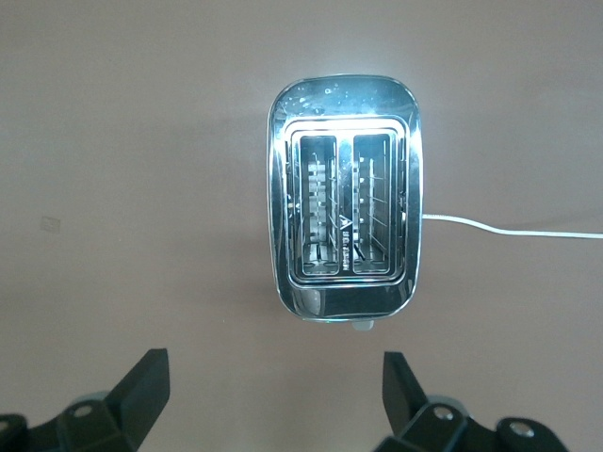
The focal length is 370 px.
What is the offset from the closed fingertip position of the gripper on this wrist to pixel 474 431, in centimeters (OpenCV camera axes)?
(5.9, -0.1, -6.1)

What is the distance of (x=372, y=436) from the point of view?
0.607 meters

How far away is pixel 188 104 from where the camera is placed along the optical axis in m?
0.526

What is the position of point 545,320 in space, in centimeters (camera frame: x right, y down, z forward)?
(38.3, 14.8, 57.2)

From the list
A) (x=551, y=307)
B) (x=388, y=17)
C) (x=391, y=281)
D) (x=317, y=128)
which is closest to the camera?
(x=317, y=128)

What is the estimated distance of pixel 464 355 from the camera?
1.911 ft

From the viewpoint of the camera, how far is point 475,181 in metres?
0.539

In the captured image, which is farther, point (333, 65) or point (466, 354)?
point (466, 354)

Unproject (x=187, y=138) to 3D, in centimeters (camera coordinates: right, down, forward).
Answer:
(-17.0, -13.0, 53.3)

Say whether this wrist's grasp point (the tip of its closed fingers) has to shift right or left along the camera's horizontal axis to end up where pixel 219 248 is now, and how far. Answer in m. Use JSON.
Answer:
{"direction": "left", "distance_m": 0.119}

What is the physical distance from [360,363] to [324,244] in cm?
28.9

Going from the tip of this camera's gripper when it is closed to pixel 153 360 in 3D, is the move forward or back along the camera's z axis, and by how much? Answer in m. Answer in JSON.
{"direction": "back", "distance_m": 0.025}

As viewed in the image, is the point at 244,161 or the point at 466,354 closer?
the point at 244,161

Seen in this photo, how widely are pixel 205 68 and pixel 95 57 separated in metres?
0.159

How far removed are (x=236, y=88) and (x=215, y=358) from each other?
1.371ft

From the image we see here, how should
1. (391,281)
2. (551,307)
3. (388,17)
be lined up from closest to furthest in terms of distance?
(391,281)
(388,17)
(551,307)

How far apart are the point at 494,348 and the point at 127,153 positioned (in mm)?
644

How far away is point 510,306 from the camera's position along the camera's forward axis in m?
0.569

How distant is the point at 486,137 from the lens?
529 mm

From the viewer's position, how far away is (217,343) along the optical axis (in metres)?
0.582

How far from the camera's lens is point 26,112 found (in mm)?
528

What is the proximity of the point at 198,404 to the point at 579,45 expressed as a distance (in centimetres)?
79.0

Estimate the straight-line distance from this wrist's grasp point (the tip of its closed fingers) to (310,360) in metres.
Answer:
0.450

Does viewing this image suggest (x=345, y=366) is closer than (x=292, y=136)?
No

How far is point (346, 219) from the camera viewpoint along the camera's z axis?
0.366 m

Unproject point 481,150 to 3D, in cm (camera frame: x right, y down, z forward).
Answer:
(26.1, -11.4, 53.2)

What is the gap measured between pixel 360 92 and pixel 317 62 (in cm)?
20.2
